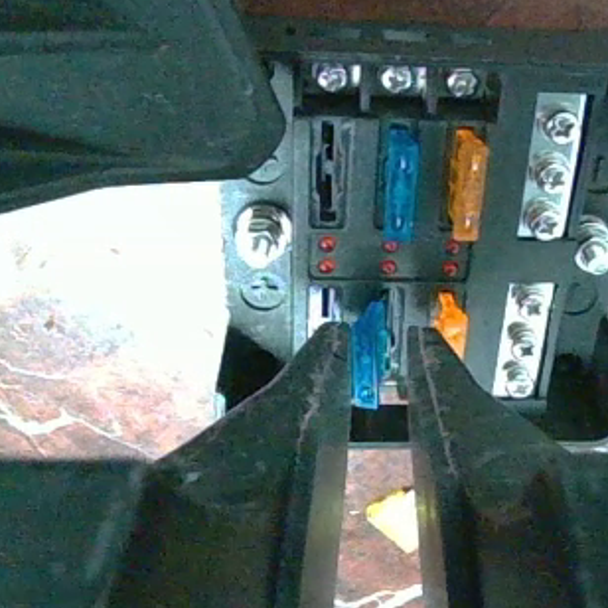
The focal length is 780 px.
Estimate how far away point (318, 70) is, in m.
0.13
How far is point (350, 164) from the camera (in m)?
0.14
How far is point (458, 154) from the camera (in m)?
0.14
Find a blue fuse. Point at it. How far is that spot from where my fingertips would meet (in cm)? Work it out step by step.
Where the fingertips would meet: pixel (354, 337), depth ≈ 14.9 cm
Blue fuse: pixel (403, 147), depth ≈ 13.8 cm
Ahead = object depth - fingertip depth = 13.8 - 14.9 = -1.1 cm
Right of the fingertips ≈ 0.9 cm
Down from the fingertips ≈ -3.5 cm
Straight-line distance = √(ahead² + right² + down²) = √((-1.1)² + 0.9² + (-3.5)²) = 3.8 cm
